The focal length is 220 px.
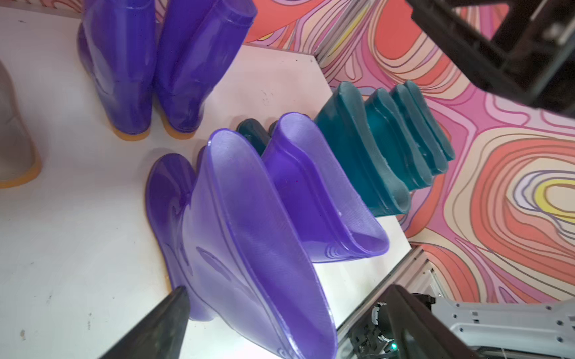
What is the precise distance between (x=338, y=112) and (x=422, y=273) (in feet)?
2.039

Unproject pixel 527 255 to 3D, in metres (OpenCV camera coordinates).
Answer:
(0.573, 0.171, 0.537)

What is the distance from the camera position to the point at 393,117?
0.348 m

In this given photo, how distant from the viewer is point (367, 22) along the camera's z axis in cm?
71.6

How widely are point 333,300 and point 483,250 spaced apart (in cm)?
44.8

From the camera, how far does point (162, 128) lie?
0.426m

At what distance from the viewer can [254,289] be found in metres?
0.141

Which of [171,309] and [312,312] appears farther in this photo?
[312,312]

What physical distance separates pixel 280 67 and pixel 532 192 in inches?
27.77

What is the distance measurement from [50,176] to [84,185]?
0.038m

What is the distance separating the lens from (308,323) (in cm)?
15.3

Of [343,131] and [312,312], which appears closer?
[312,312]

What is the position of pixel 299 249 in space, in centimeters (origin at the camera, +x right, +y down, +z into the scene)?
(0.9, 4.9, 17.0)

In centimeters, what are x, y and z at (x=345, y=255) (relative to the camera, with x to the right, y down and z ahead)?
(5.7, 6.9, 21.9)

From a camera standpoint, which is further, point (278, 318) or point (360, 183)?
point (360, 183)

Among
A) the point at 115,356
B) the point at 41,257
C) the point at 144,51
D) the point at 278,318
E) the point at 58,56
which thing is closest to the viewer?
the point at 115,356

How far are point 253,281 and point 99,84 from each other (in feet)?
1.156

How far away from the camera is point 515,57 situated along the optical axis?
0.107 m

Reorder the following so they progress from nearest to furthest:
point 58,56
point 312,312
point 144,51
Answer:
point 312,312, point 144,51, point 58,56

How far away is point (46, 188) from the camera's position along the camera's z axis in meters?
0.309

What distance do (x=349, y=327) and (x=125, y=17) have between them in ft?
1.915

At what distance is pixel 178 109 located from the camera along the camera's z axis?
37.5cm

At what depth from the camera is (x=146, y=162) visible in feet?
1.277
